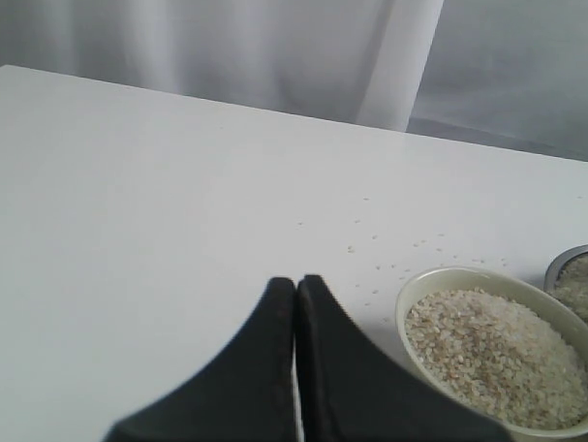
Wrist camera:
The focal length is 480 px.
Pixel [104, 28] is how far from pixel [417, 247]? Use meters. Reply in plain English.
A straight line from pixel [417, 247] to pixel [104, 28] would be 0.540 m long.
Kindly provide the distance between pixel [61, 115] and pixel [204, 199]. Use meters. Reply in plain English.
The actual distance between pixel [61, 115] and pixel [204, 199] is close to 0.243 m.
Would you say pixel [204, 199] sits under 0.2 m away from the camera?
No
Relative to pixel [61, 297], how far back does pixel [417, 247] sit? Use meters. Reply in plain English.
From the viewpoint, pixel [417, 247] is farther than pixel [61, 297] by approximately 0.087 m.
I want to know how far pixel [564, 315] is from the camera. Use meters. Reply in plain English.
Measured from the camera, pixel [564, 315] is 0.319 m away.
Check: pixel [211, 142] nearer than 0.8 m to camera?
Yes
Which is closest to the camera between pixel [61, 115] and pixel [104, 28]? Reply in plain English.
When pixel [61, 115] and pixel [104, 28] are compared by distance to the camera, the closer is pixel [61, 115].
